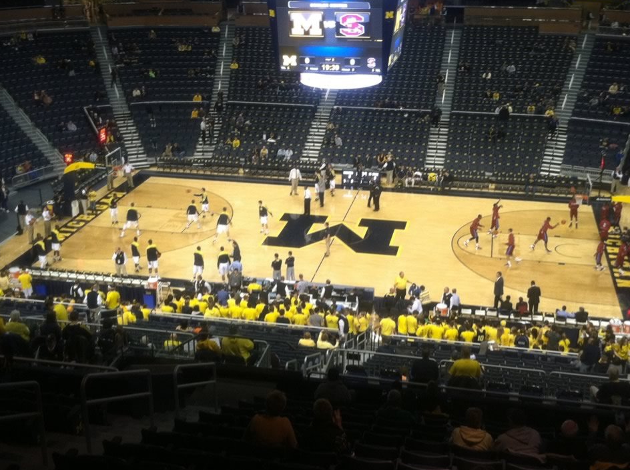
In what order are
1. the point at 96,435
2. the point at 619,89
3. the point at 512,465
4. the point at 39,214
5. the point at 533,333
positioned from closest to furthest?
the point at 512,465 < the point at 96,435 < the point at 533,333 < the point at 39,214 < the point at 619,89

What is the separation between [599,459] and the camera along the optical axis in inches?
337

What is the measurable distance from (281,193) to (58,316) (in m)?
19.8

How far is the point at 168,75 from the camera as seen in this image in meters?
43.7

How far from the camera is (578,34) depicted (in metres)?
42.5

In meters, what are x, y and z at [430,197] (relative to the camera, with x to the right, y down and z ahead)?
(5.06, -1.63, 35.79)

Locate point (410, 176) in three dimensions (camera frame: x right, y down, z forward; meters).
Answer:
(4.36, -2.68, 37.30)

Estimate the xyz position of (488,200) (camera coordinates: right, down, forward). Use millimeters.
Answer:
(7477, -1499, 35385)

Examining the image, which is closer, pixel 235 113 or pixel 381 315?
pixel 381 315

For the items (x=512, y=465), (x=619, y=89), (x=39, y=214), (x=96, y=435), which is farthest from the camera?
(x=619, y=89)

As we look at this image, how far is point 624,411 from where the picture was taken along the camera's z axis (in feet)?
40.7

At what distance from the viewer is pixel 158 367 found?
11.6m

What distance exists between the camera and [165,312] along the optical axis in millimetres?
22040

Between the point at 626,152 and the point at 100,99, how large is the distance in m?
25.4

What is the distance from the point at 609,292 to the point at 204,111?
23.3 m

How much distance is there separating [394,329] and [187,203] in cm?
1556

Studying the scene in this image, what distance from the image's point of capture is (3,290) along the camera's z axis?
2431 cm

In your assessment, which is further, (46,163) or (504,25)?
(504,25)

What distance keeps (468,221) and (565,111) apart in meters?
10.4

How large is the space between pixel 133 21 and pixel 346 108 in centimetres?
1394

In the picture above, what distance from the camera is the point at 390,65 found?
98.8ft

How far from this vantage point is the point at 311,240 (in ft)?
101
